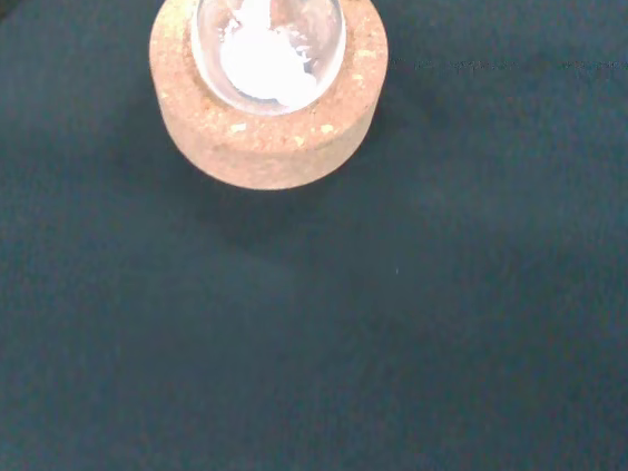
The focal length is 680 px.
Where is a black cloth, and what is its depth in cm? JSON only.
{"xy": [406, 321], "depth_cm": 22.0}
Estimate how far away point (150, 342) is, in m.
0.21
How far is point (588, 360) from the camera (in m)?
0.22
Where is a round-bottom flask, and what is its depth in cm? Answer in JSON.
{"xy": [267, 32], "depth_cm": 20.0}
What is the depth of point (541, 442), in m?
0.21
